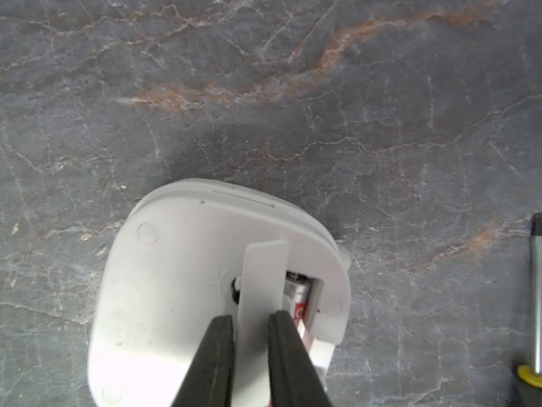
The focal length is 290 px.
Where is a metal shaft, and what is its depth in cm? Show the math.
Pixel: (538, 241)
Endpoints: (536, 372), (540, 236)
Span in the image = sqrt((540 - 536)**2 + (372 - 236)**2) = 136 px
Real span ~ 6.5 cm
Depth = focal length * real span / span in the image = 290 * 6.5 / 136 = 13.9 cm
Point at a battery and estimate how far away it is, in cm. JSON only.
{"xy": [295, 296], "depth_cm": 9.8}
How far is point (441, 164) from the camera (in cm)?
13.7
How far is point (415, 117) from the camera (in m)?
0.135
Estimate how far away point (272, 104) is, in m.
0.132
